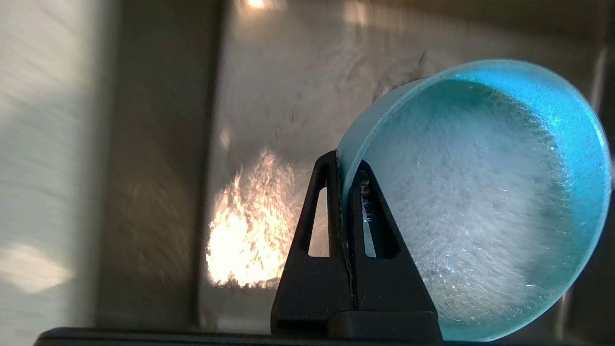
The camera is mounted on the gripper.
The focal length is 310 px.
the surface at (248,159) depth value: 336 millimeters
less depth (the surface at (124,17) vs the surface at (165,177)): the surface at (124,17)
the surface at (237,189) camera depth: 337 millimeters
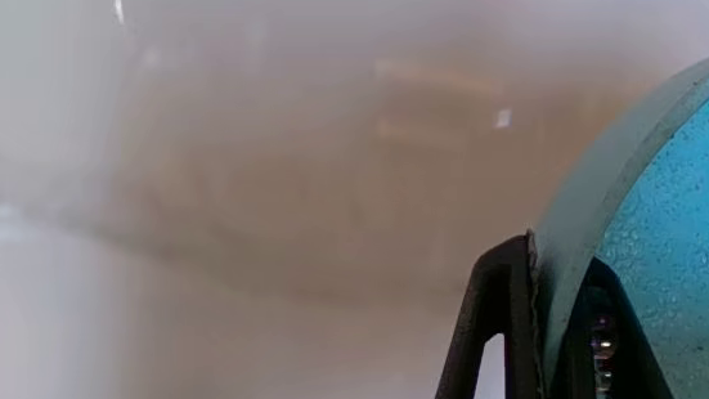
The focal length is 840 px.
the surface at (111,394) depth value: 423 millimeters
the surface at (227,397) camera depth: 433 millimeters
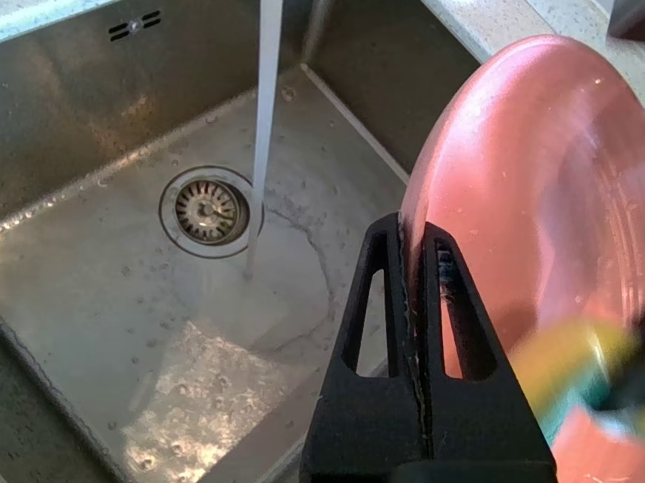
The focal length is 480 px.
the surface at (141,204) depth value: 541 millimeters
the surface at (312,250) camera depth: 574 millimeters
